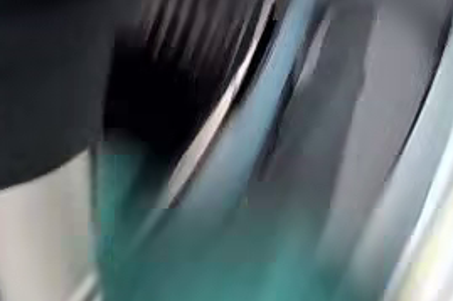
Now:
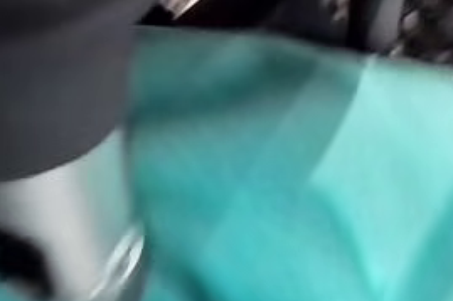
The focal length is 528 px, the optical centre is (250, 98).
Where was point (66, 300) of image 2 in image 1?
moved
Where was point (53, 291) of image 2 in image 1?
on the gripper
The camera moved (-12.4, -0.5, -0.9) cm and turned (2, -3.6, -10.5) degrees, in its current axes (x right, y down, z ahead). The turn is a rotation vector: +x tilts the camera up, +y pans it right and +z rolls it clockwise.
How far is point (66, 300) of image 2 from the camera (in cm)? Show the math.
Same point in image 1: it moved, so can't triangulate
Depth by eye: about 7.3 cm
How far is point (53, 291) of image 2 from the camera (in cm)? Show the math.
Same point in image 1: it moves with the camera, so can't triangulate
Depth by eye: about 7.2 cm
